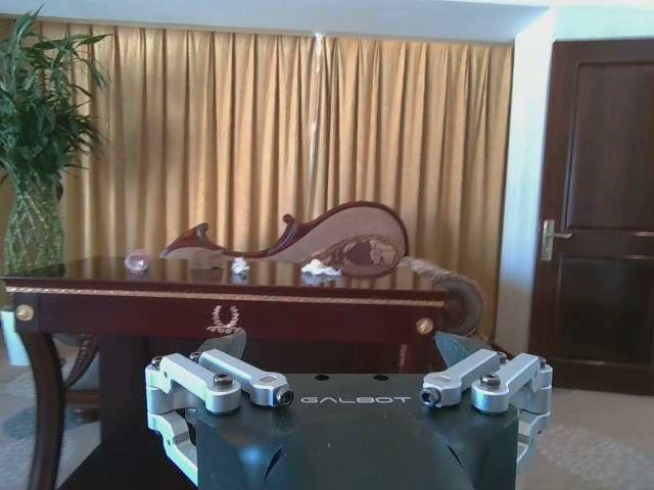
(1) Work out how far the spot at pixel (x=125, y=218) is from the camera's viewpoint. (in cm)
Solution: Close to 311.9 cm.
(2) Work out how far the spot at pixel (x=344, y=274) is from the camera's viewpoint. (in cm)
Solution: Close to 125.0 cm.
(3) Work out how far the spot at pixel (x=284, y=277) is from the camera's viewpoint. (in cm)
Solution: Close to 119.3 cm.
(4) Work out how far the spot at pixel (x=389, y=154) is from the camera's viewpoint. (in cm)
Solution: Close to 317.7 cm.
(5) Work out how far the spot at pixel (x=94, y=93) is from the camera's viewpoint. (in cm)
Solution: Close to 301.7 cm.
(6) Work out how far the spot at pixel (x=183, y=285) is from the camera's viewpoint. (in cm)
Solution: Close to 105.6 cm.
